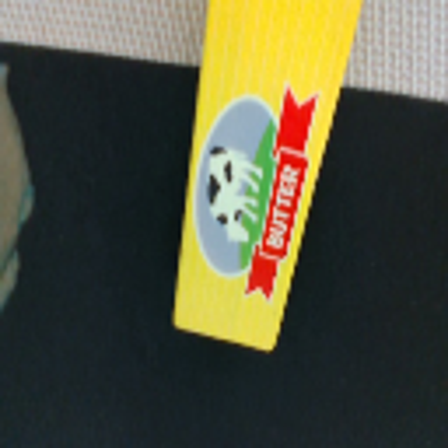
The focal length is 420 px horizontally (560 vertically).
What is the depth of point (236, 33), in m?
0.09
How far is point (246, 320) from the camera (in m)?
0.13
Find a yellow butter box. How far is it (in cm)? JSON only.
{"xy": [274, 71], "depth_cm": 9.7}
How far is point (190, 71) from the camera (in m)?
0.12
